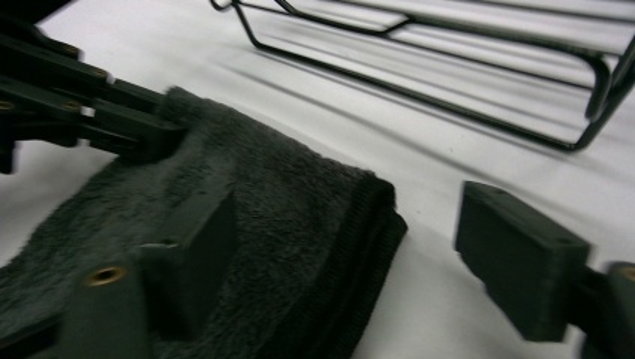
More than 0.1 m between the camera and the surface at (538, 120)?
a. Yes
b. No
a. Yes
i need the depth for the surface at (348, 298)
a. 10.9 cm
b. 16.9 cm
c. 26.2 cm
a. 10.9 cm
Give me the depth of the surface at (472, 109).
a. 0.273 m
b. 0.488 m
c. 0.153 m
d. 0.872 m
c. 0.153 m
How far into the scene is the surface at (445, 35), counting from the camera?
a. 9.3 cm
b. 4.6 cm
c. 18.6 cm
c. 18.6 cm
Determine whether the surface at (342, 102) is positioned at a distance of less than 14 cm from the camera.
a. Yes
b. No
b. No
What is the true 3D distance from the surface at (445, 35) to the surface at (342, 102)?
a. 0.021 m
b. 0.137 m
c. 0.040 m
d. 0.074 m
d. 0.074 m
